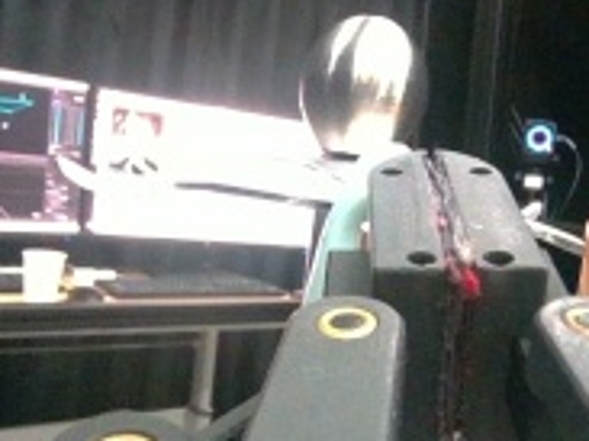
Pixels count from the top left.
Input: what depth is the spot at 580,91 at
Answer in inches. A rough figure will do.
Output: Depth: 56 in.
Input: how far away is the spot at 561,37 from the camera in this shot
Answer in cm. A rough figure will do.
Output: It's 148 cm away.
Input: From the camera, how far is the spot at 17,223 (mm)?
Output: It's roughly 1557 mm from the lens.
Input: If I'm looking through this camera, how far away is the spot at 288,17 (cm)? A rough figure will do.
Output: 234 cm, roughly.
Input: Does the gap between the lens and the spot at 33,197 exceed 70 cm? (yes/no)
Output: yes
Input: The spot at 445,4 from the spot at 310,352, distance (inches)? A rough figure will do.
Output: Roughly 64 in.
